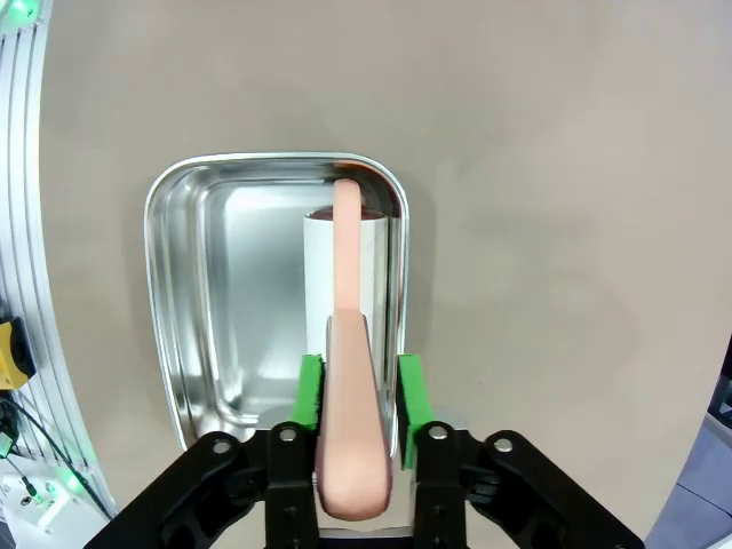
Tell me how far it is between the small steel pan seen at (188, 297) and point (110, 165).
Roughly 10.3 cm.
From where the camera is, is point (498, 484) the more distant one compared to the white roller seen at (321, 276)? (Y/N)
N.
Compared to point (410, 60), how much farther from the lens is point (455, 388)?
Roughly 5.7 cm.
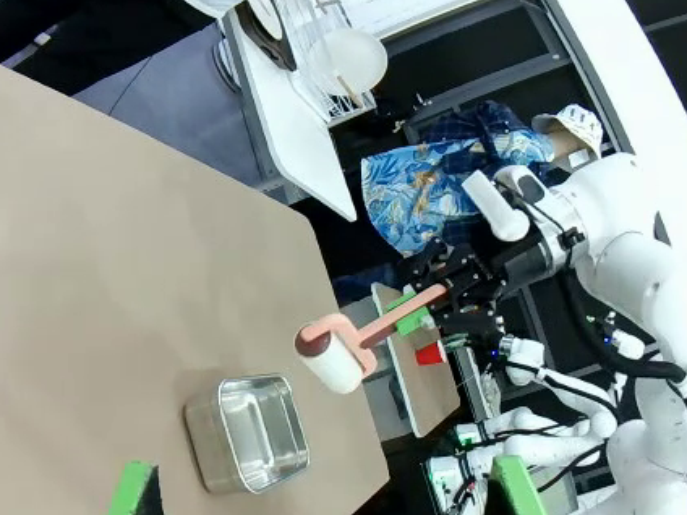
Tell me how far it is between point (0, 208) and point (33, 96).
Roughly 15.8 cm.
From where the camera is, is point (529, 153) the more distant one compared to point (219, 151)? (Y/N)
N.
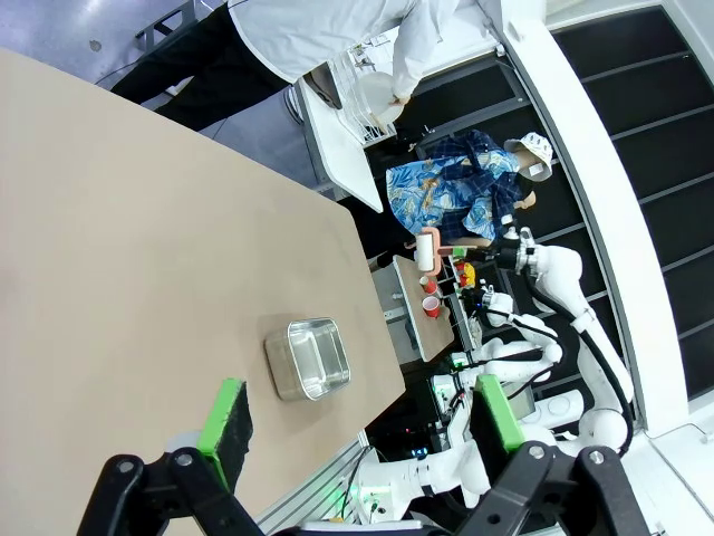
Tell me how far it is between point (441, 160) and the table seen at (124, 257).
Roughly 178.3 cm.
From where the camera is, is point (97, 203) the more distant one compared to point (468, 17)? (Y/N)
N.
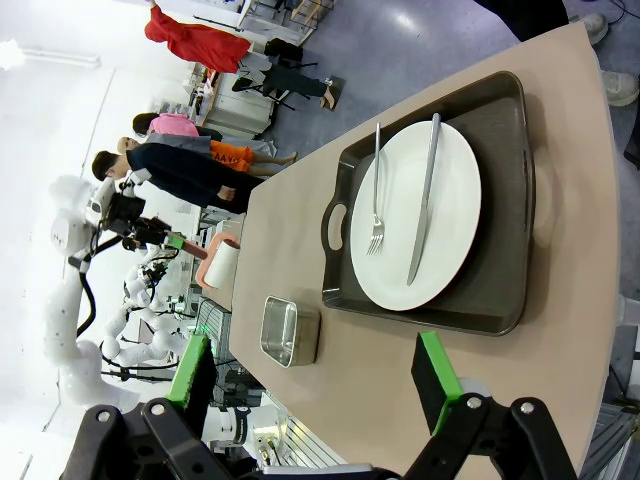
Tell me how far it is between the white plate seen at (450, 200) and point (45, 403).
Roughly 529.0 cm.
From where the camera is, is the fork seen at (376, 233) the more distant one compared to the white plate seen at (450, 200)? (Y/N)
Y.
